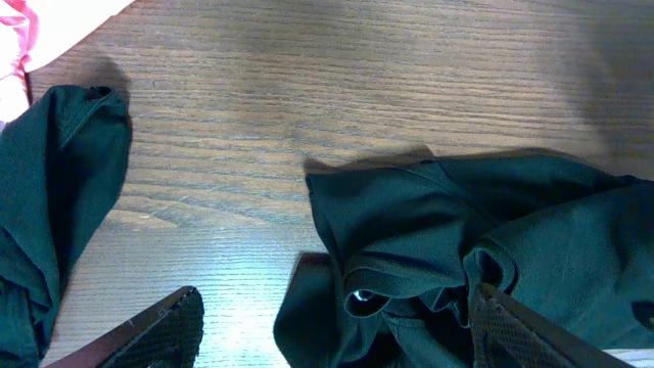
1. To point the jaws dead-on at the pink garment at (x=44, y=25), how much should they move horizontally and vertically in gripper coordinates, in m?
You'd move 0.206 meters to the left and 0.071 meters up.
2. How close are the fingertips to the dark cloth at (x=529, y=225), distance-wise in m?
0.215 meters, roughly.
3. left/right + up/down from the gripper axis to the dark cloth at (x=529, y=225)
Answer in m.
The in-plane displacement from the gripper axis to the dark cloth at (x=529, y=225) amounts to 0.151 meters to the right and 0.065 meters down.
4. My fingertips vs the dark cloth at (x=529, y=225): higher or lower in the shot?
In the shot, the fingertips appear lower than the dark cloth at (x=529, y=225).
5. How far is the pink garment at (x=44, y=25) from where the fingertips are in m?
0.291 meters in a straight line.
